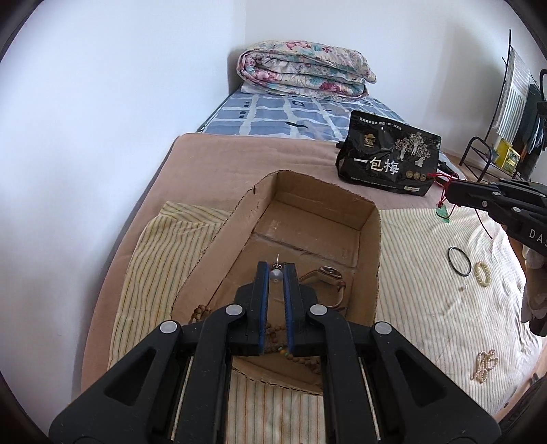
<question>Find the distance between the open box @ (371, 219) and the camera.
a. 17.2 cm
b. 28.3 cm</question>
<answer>b.</answer>
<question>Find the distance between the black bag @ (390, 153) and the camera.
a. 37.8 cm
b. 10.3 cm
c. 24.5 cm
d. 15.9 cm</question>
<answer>a.</answer>
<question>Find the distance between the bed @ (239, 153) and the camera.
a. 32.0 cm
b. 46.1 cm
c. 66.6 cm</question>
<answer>b.</answer>
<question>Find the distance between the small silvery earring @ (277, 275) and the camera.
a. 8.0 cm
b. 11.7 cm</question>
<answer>b.</answer>
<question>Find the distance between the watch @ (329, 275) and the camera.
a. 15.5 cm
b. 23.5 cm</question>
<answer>b.</answer>
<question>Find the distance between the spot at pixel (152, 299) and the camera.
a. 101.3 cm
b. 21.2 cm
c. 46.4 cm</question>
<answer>b.</answer>
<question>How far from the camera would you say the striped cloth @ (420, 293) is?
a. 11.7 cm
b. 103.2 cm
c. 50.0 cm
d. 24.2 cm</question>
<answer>d.</answer>
